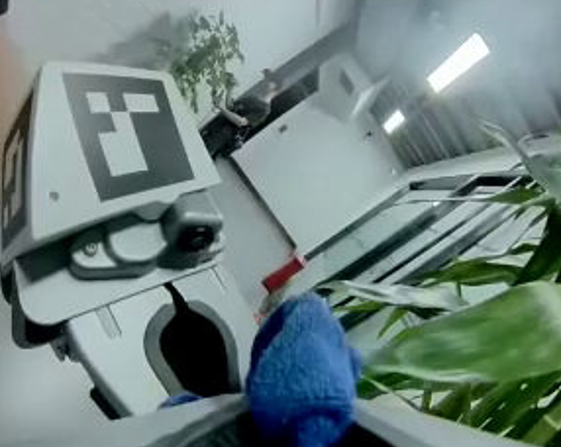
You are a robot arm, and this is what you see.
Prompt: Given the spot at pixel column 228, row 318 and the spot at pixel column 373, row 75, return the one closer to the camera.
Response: the spot at pixel column 228, row 318

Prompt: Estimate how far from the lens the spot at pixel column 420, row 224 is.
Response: around 2.53 m

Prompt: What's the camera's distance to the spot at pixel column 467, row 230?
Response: around 1.69 m

